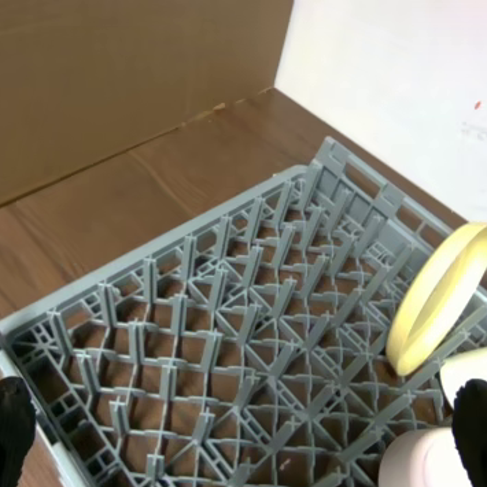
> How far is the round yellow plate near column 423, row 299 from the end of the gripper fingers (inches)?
Roughly 13.7 inches
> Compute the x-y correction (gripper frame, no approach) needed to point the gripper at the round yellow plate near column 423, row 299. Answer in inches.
Right by 6.5 inches, down by 5.8 inches
